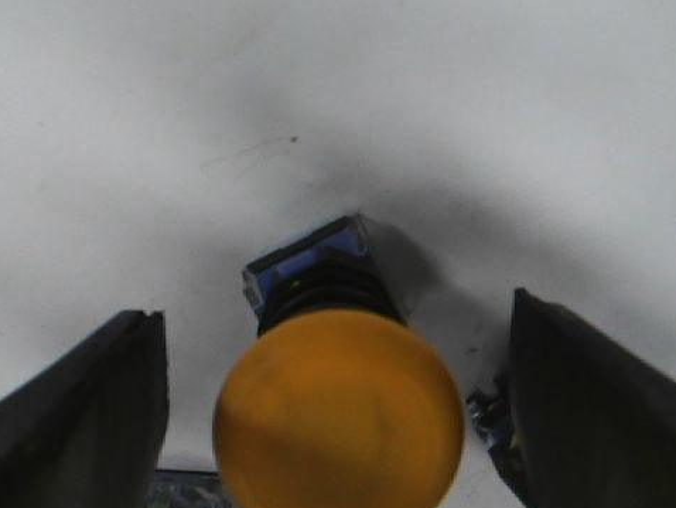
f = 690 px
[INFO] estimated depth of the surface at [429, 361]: 10.9 cm
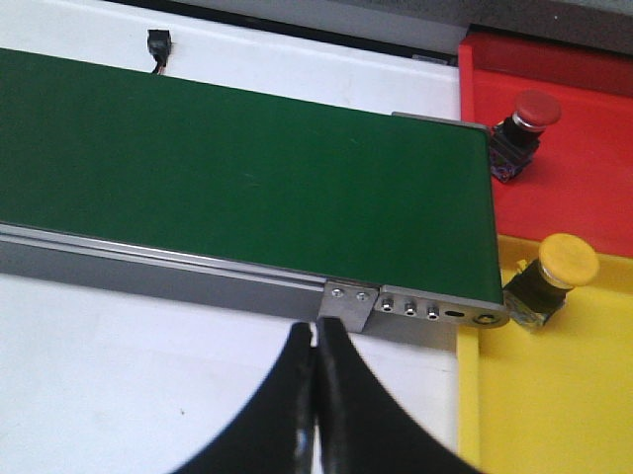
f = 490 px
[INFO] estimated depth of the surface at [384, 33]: 52.6 cm
